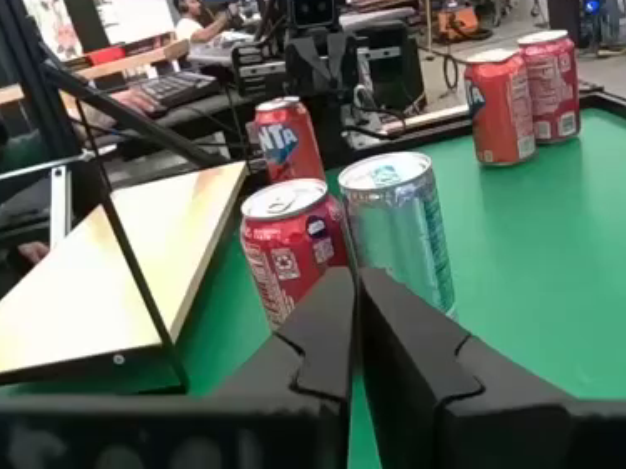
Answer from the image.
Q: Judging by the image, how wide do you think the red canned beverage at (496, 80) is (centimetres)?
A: 6.1 centimetres
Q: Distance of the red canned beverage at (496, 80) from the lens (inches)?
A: 22.3 inches
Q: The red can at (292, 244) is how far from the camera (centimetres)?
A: 30.4 centimetres
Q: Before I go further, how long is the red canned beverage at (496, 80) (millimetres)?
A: 123 millimetres
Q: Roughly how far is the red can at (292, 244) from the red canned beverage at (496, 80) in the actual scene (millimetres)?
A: 365 millimetres
